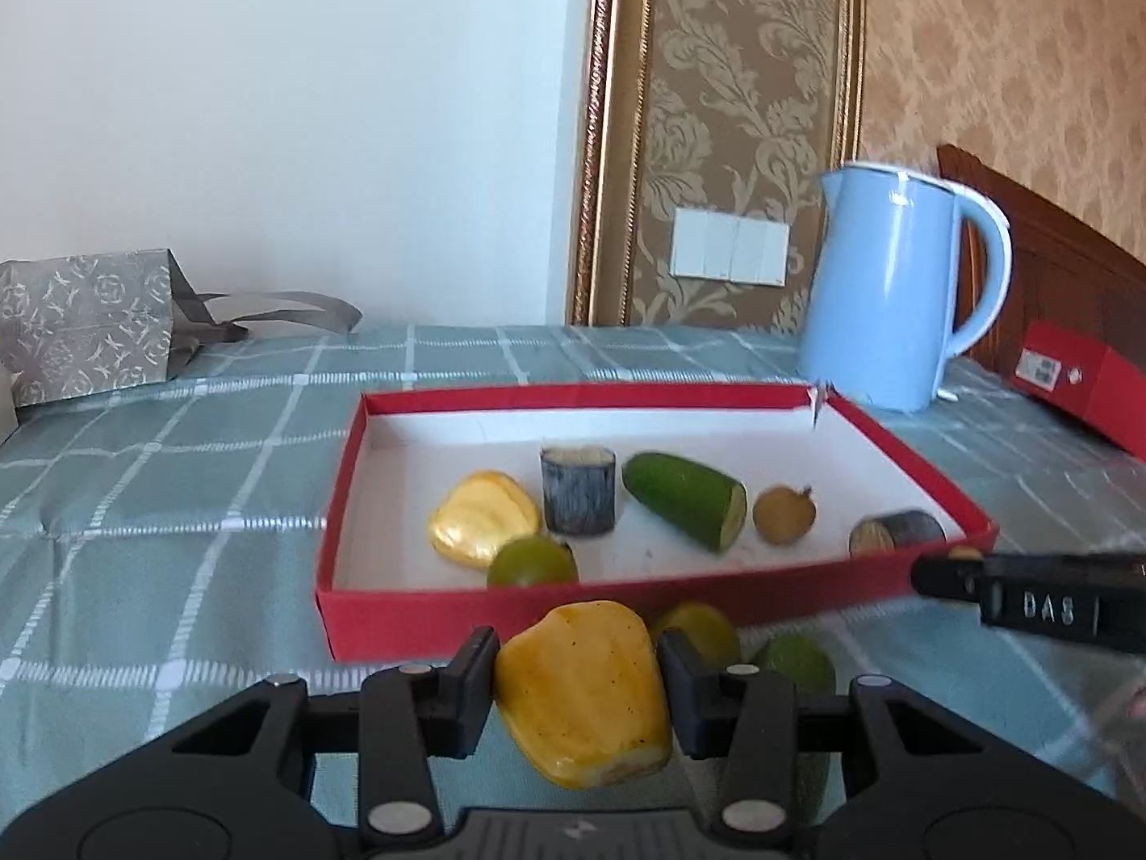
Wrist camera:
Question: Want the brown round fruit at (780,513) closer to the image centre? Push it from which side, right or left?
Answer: right

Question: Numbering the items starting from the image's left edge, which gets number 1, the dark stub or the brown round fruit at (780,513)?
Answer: the dark stub

